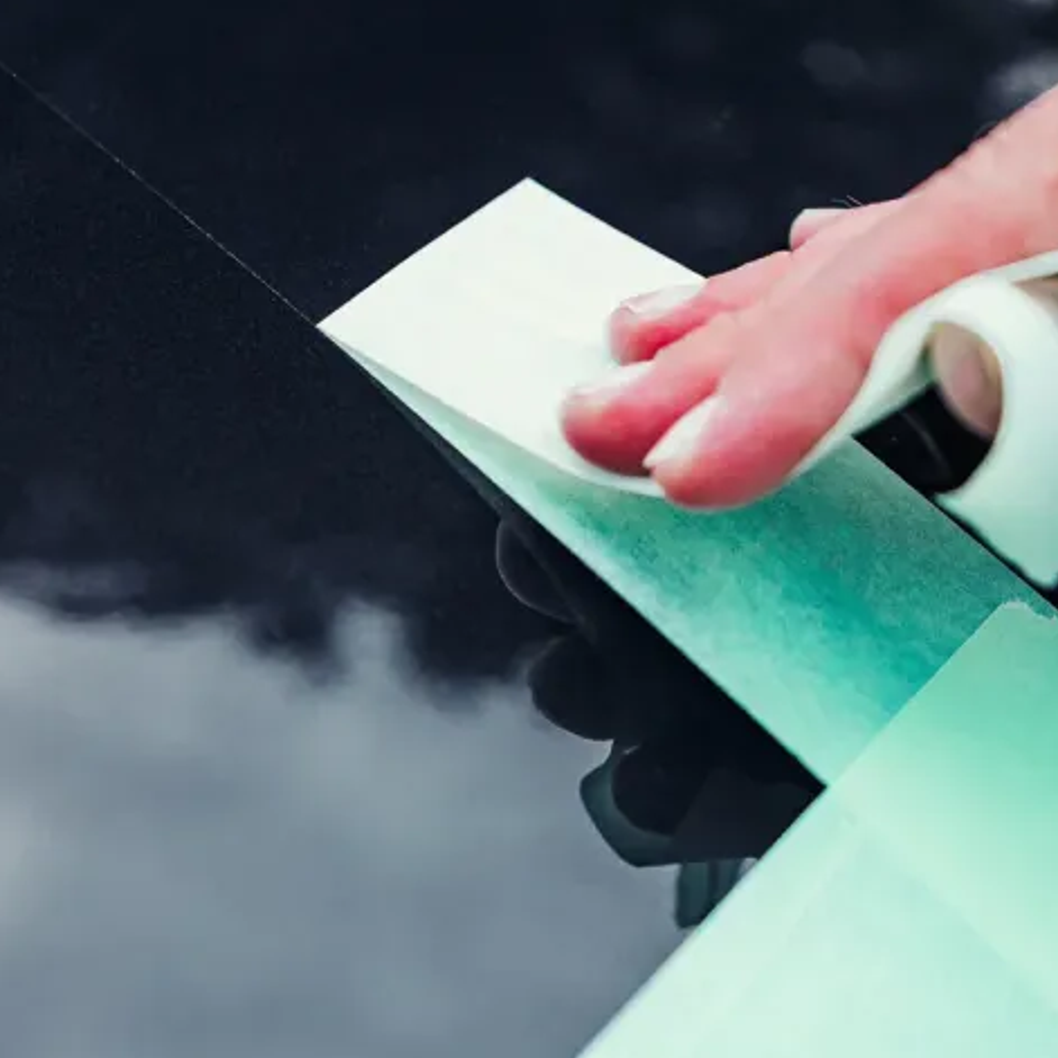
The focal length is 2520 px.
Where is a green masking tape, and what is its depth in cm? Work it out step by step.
Pixel: (776, 585)
Edges: (371, 369), (1052, 612)
Size in pixels = √((1052 − 371)² + (612 − 369)²) = 723 px
Real size ≈ 10.5 cm
Distance from the camera = focal length × real size ÷ size in pixels = 2520 × 10.5 ÷ 723 = 36.6 cm
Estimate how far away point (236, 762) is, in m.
0.342
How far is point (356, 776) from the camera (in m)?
0.342
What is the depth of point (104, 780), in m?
0.338
